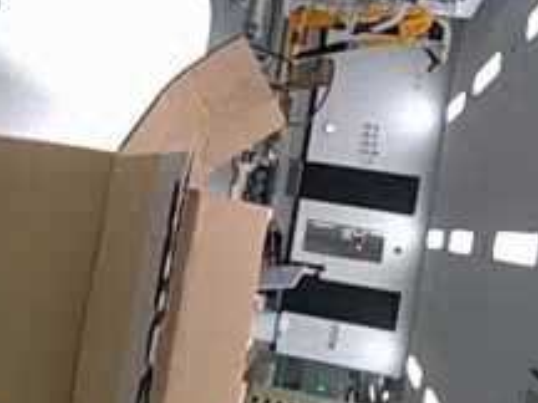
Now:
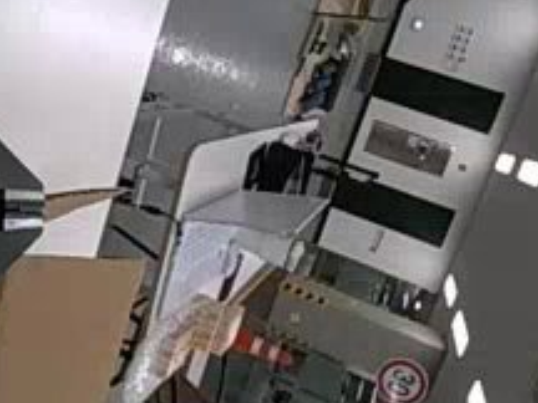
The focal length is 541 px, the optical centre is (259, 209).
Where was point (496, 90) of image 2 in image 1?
[412, 175]
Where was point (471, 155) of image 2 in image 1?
[403, 237]
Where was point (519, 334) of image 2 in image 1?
[490, 396]
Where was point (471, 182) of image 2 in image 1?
[409, 262]
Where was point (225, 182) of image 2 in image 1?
hidden
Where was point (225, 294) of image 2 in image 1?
hidden
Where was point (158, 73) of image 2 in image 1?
hidden
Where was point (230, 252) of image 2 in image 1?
hidden
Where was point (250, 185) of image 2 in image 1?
hidden
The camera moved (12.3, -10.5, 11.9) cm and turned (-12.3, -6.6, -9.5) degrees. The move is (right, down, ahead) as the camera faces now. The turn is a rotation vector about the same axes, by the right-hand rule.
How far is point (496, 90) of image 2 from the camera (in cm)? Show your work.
In image 1: (412, 175)
Lens distortion: small
Without the rotation = (412, 175) rotated by (12.3, 6.6, 9.5) degrees = (502, 85)
Shift in x = 502 − 496 = 6 px, too small to triangulate
Depth ≈ 955.5 cm
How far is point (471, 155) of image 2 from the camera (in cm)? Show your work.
In image 1: (403, 237)
Lens distortion: small
Without the rotation = (403, 237) rotated by (12.3, 6.6, 9.5) degrees = (476, 149)
Shift in y = 149 − 155 = -6 px, too small to triangulate
Depth ≈ 985.6 cm
